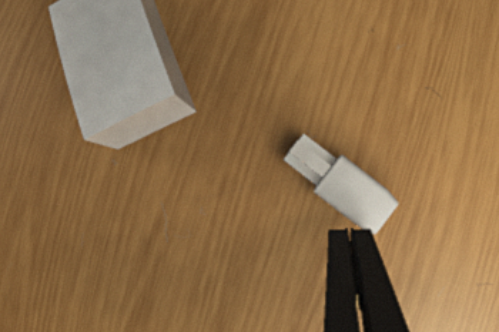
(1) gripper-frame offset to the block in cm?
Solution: 7.9 centimeters to the left, 5.8 centimeters up and 1.7 centimeters forward.
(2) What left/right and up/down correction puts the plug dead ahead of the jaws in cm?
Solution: 0.2 centimeters to the left and 1.5 centimeters up.
